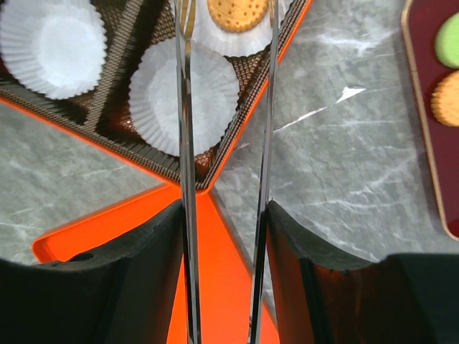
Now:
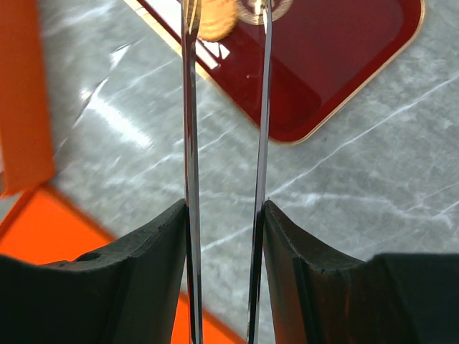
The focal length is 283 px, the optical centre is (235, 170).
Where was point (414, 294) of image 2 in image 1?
on the gripper
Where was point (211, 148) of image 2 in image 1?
[379, 209]
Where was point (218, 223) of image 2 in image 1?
hidden
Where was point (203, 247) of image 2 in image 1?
hidden
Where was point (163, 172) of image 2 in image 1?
[323, 211]
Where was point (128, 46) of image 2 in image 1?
[363, 90]
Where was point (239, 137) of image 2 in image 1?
[408, 209]
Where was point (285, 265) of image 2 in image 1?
on the gripper
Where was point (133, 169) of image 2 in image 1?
[297, 198]
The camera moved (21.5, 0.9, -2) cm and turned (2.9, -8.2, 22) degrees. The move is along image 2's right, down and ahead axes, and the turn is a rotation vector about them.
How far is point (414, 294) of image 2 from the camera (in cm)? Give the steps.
Match in image 1: it moves with the camera, so can't triangulate
Estimated depth ≈ 3.0 cm
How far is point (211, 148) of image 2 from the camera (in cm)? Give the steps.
Match in image 1: (379, 209)
Lens distortion: small
Without the rotation = (379, 209) rotated by (-2.9, 8.2, -22) degrees = (442, 157)
Shift in x = 442 − 211 = 231 px
Pixels from centre = 442 − 235 = 207 px
Depth = (focal length × move right − pixels from centre × move ahead) ÷ shift = (283 × 21.5 − 207 × (-2)) ÷ 231 = (6084.5 − (-414)) ÷ 231 = 6498.5 ÷ 231 = 28.1 cm
